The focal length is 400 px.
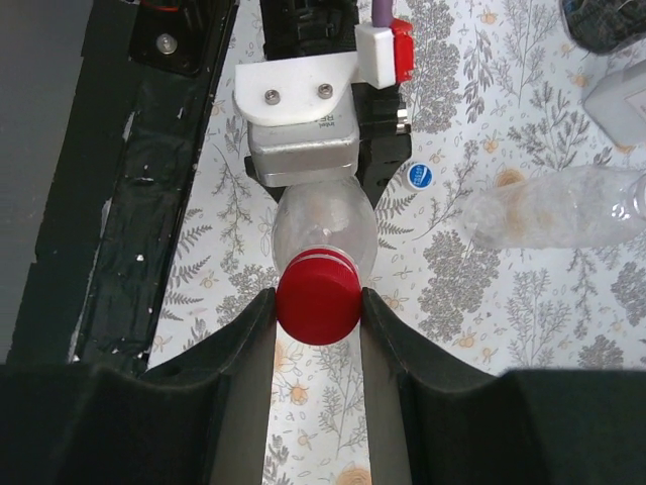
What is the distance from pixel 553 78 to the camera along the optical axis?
45.5cm

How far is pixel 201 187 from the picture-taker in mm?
396

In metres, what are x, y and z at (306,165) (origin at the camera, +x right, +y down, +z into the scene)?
(-0.007, -0.032, 0.154)

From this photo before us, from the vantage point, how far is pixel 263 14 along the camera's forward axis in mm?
227

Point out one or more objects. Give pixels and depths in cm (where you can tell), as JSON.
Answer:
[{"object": "clear bottle", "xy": [323, 227]}, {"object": "red cap", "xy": [319, 300], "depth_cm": 14.0}]

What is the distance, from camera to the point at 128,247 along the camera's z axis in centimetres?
38.9

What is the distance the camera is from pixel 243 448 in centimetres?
8.4

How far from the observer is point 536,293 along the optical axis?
0.45 metres

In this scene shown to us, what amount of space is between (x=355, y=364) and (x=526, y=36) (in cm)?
41.7

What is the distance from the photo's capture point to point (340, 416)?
0.41 meters

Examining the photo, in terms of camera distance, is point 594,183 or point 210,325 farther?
point 210,325

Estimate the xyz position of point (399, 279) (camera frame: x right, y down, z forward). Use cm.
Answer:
(8.1, 3.5, 42.5)

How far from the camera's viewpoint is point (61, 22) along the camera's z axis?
381 mm

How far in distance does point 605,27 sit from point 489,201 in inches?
9.29

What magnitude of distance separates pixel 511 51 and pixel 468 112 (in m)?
0.09

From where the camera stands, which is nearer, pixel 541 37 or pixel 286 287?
pixel 286 287

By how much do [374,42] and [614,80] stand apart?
440 mm

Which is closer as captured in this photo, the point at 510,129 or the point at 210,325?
the point at 210,325
